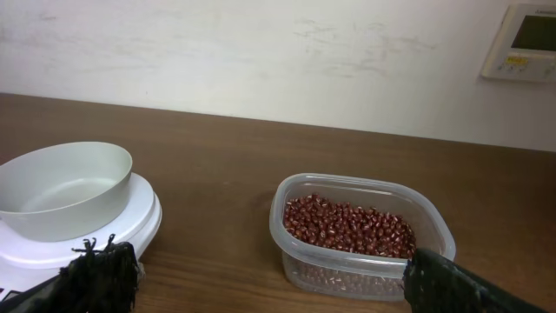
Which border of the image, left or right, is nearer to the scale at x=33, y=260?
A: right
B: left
B
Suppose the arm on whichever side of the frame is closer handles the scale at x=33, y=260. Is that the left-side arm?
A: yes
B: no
A
